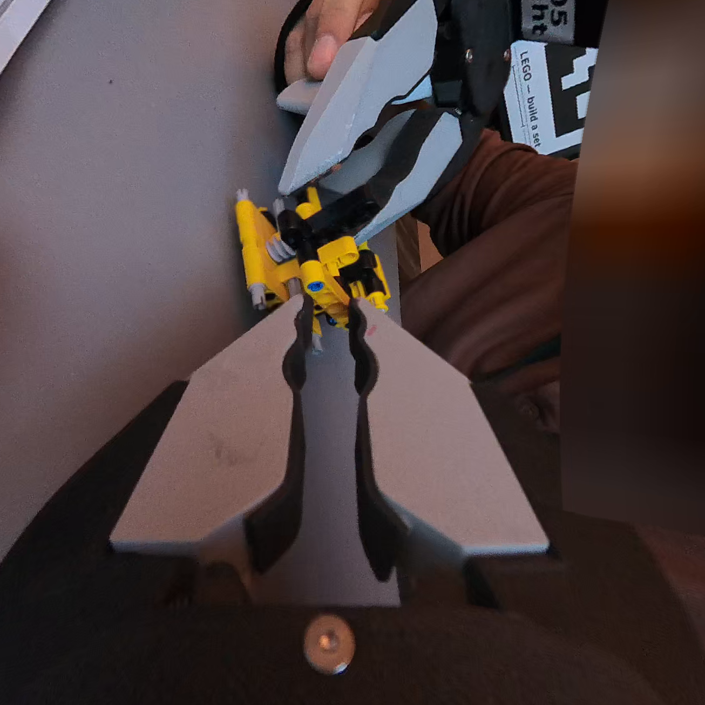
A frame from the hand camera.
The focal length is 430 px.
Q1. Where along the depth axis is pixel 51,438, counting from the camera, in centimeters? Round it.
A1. That's 9 centimeters.

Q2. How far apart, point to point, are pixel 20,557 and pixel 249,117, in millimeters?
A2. approx 215 millimeters

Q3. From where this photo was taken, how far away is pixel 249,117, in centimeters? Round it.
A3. 21 centimeters.

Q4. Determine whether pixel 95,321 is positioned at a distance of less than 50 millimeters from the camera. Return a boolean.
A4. False

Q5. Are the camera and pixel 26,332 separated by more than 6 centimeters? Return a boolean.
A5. True

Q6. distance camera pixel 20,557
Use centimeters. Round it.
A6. Estimated at 6 centimeters.

